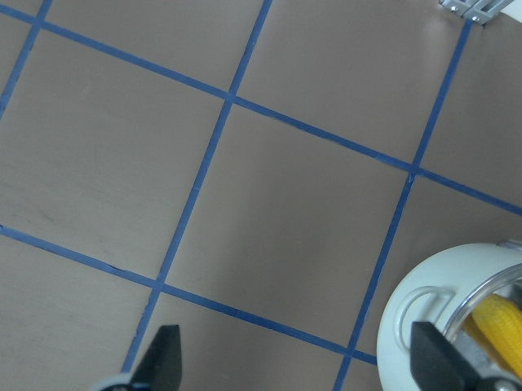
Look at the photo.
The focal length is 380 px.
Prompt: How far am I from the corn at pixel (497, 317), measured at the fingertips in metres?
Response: 0.323 m

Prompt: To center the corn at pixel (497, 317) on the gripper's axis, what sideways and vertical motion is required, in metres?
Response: right by 0.226 m, down by 0.088 m

